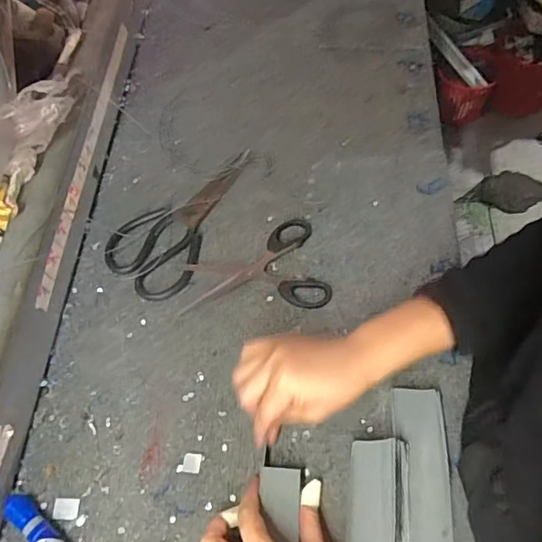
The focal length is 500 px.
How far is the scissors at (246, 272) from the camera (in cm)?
52.9
